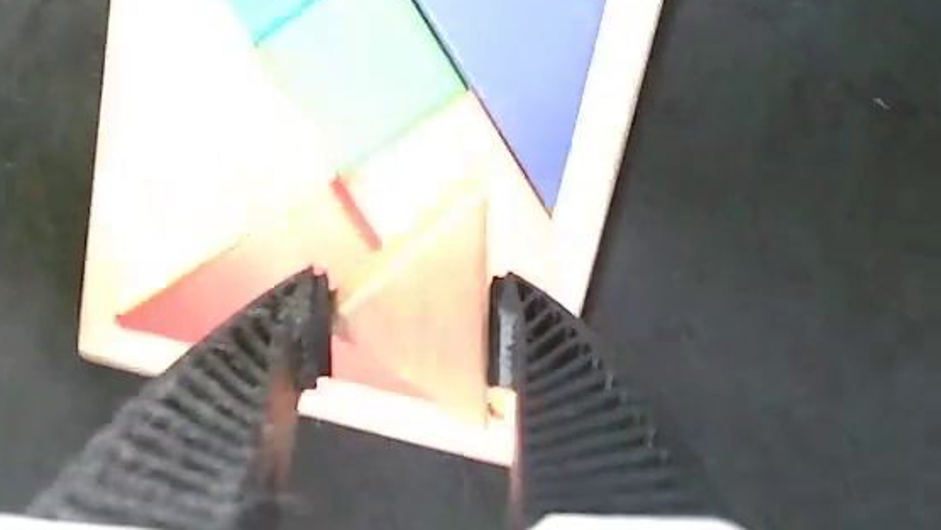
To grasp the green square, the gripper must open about 3.6 cm.
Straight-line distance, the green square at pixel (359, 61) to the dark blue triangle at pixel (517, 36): 3.6 cm.
